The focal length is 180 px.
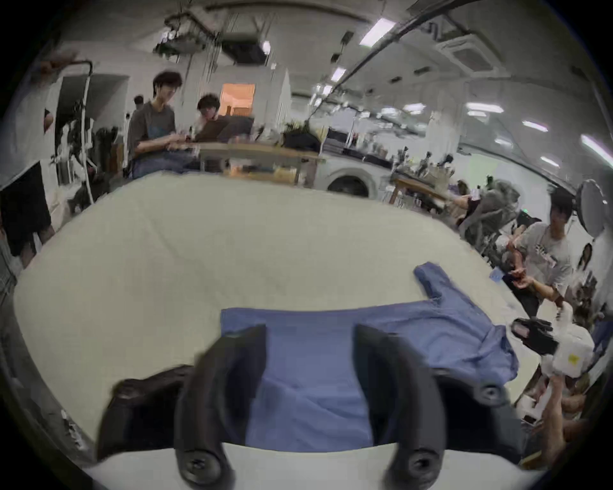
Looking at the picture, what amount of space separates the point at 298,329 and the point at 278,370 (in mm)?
74

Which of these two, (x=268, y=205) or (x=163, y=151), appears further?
(x=163, y=151)

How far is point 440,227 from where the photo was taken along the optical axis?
0.996 metres

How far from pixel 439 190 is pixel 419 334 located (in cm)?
162.2

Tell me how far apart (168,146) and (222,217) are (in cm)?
94.1

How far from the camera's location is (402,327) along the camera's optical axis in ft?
0.961

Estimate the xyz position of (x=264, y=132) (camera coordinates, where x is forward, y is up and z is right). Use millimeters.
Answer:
(1088, 791, -294)

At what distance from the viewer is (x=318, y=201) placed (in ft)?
2.705

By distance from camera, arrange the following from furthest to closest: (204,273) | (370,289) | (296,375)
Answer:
(370,289)
(204,273)
(296,375)

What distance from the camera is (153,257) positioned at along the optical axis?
1.012ft

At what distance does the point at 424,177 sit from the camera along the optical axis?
1450 mm

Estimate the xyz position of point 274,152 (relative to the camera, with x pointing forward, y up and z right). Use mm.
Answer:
(1029, 578, -200)

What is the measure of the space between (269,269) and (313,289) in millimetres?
101

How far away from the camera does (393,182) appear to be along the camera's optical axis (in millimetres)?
1348

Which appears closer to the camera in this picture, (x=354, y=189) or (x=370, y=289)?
(x=370, y=289)

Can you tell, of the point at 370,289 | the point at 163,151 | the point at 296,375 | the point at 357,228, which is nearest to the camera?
the point at 296,375

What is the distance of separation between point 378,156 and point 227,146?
106.8cm

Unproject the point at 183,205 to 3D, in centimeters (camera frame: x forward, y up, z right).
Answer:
(53.0, 13.8, -42.7)

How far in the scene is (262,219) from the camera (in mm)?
565

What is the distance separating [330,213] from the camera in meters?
0.729

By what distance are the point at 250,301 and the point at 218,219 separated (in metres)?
0.322

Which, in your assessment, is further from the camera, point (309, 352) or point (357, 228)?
point (357, 228)

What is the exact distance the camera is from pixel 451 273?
0.528m
